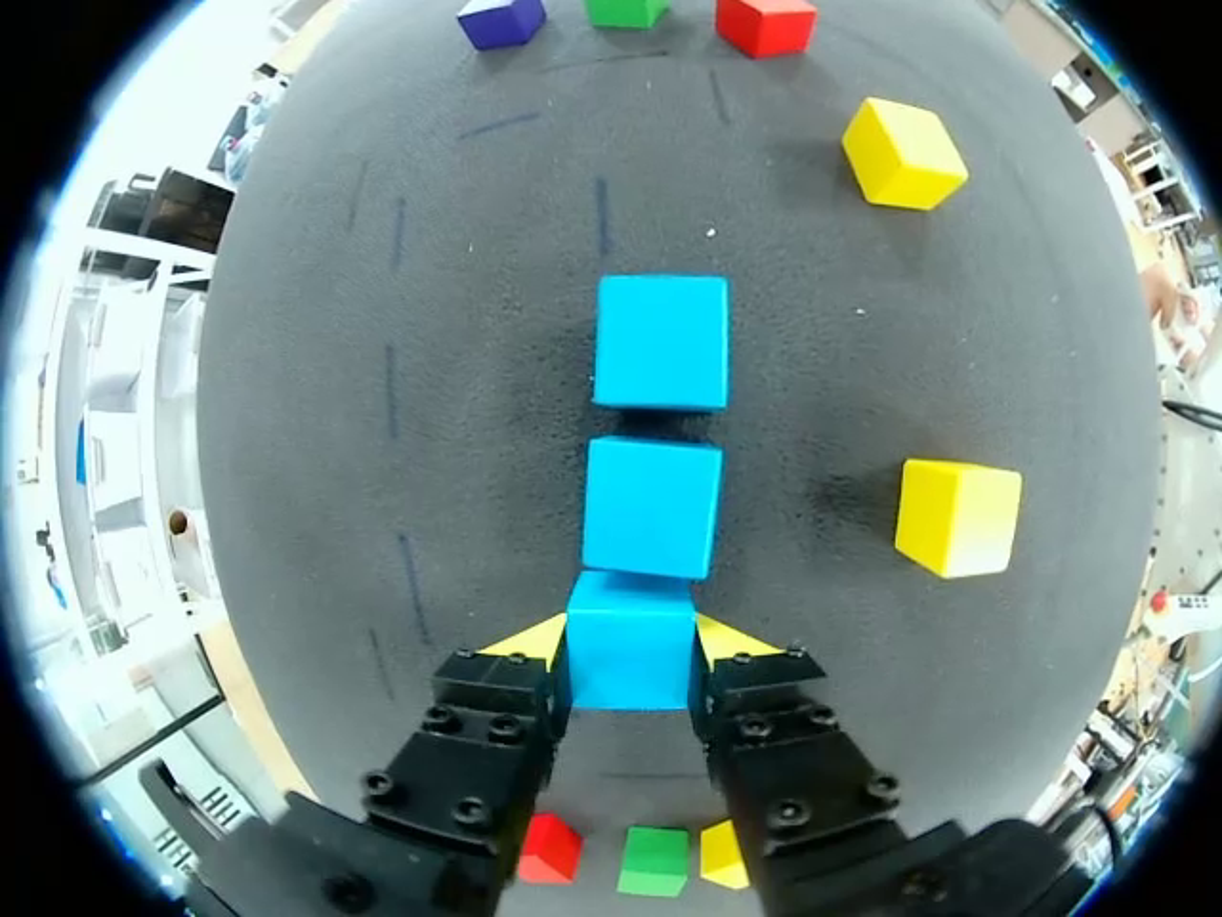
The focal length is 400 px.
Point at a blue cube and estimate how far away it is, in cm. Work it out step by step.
Location: (663, 325)
Endpoints: (596, 342), (728, 342)
Size in the image = 728 - 596 = 132 px
Physical size ≈ 2.9 cm
Depth = focal length * physical size / size in the image = 400 * 2.9 / 132 = 8.8 cm
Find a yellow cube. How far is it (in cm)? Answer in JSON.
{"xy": [957, 507], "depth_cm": 7.8}
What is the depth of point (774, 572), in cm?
11.6
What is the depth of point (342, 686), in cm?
14.9
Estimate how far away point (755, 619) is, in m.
0.118
